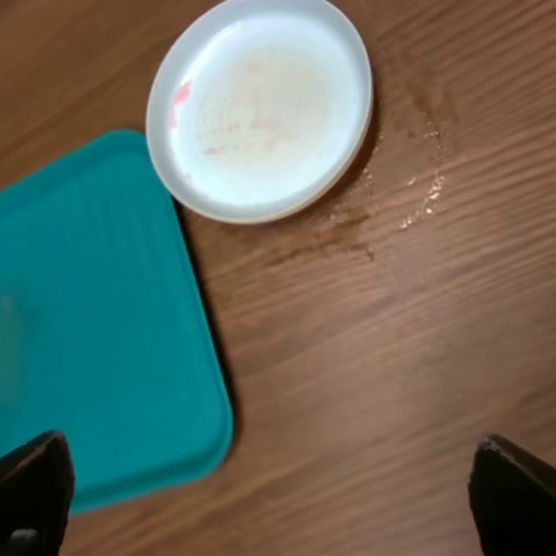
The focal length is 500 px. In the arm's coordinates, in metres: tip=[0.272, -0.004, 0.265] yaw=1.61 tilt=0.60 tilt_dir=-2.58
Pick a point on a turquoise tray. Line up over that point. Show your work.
Turquoise tray: at (28, 318)
Where the gripper would land: (396, 357)
Gap right in the picture ≈ -0.337 m
Gap up in the picture ≈ 0.025 m
Picture right, in the arm's axes = (cos(yaw), sin(yaw)) = (cos(1.61), sin(1.61)) = (-0.039, 0.999)
Picture up, in the arm's axes = (-sin(yaw), cos(yaw)) = (-0.999, -0.039)
Move = gap right * picture right + gap up * picture up = -0.337 * (-0.039, 0.999) + 0.025 * (-0.999, -0.039) = (-0.012, -0.338) m
New position = tip + move = (0.272, -0.004) + (-0.012, -0.338) = (0.260, -0.342) m
Length of the move = sqrt((-0.012)^2 + (-0.338)^2) = 0.338 m
Lined up to begin with (within 0.02 m)? 0.338 >= 0.02, so no
